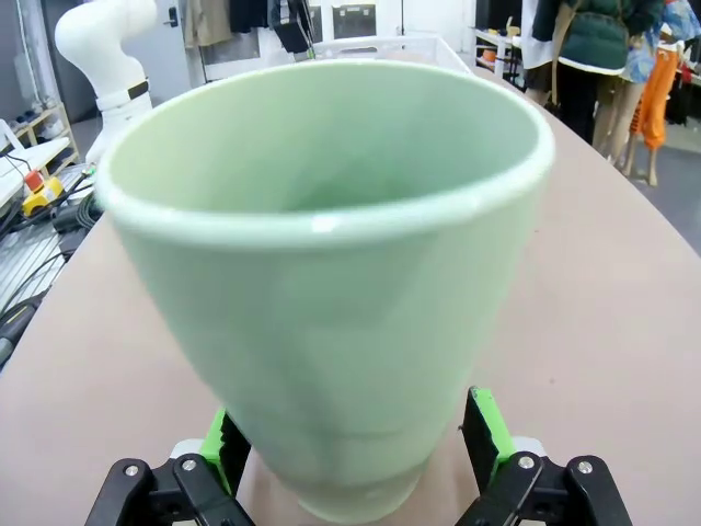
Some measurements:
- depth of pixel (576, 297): 0.25 meters.
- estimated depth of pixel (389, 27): 3.21 meters.
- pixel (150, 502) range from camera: 0.08 meters.
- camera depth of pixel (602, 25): 1.15 meters.
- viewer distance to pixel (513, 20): 2.50 meters.
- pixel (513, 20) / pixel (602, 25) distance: 1.70 meters.
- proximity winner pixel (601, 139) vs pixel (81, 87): Pixel (601, 139).
